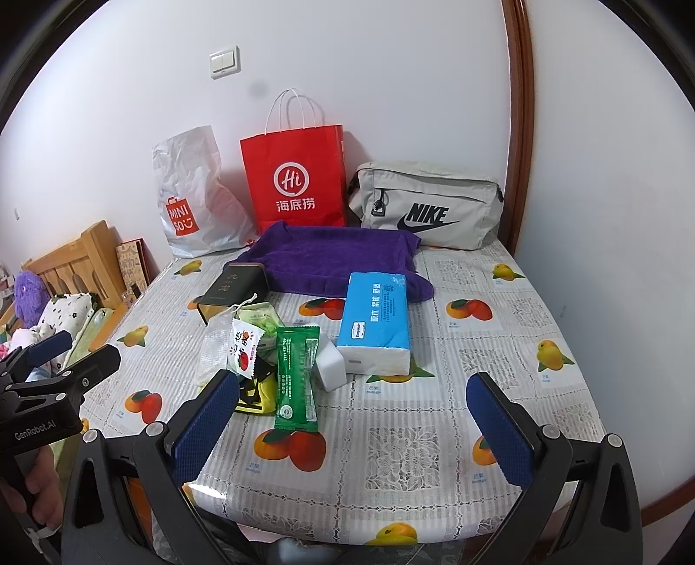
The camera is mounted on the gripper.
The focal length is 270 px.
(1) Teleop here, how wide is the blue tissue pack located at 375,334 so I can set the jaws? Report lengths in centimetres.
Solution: 8.5 centimetres
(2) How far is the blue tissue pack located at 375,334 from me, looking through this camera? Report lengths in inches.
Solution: 12.6 inches
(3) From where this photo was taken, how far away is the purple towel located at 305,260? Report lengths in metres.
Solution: 0.568 metres
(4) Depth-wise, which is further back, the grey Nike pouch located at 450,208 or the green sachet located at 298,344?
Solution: the grey Nike pouch
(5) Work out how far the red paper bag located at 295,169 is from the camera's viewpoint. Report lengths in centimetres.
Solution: 56.0 centimetres
